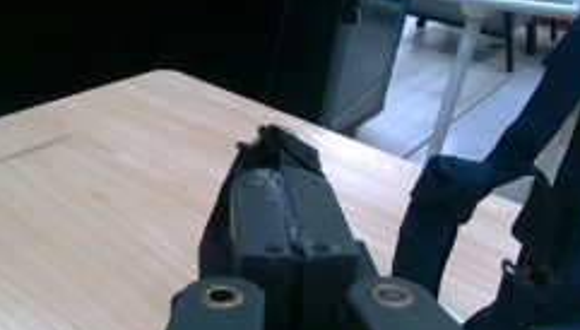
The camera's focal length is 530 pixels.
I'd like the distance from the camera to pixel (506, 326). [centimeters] 18.6 cm.
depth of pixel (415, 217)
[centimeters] The camera is 17.3 cm from pixel (415, 217).
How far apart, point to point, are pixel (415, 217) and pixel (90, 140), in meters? Around 0.368 m, point to point.
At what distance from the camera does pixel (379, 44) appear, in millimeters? About 1895 mm from the camera.
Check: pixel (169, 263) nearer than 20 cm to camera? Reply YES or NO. NO
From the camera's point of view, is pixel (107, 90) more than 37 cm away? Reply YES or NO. YES
